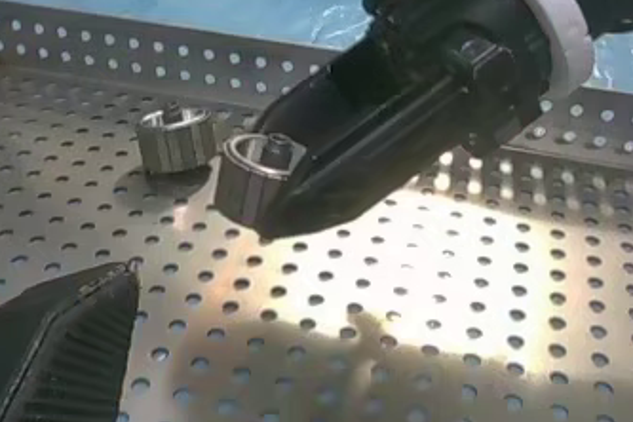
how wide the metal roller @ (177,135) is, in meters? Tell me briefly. 0.034m, roughly.
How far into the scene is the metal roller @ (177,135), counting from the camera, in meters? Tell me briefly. It's 0.321m away.
